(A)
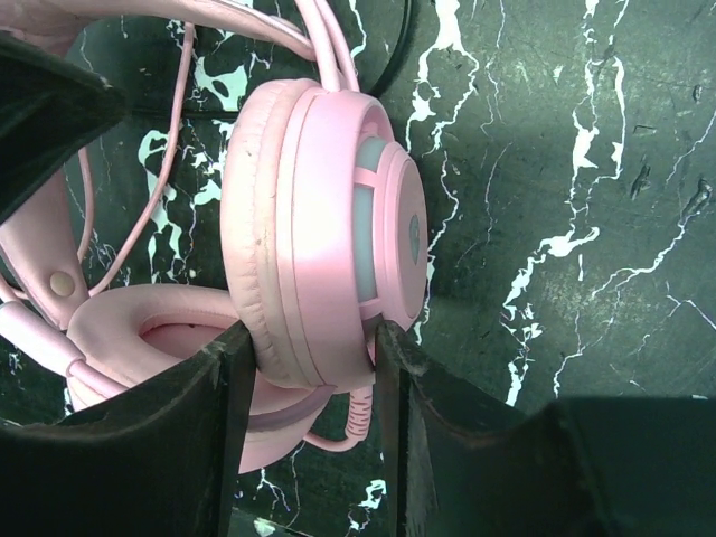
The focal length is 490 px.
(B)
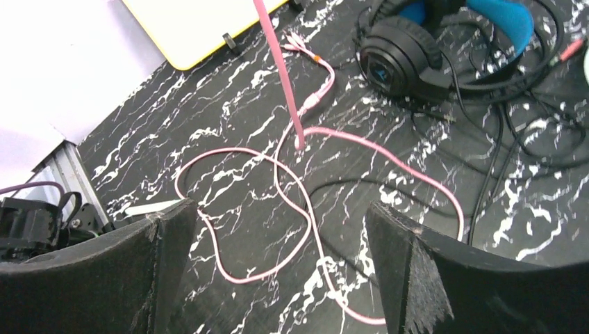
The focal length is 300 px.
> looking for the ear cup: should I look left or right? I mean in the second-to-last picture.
left
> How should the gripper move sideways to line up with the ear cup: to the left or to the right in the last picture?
right
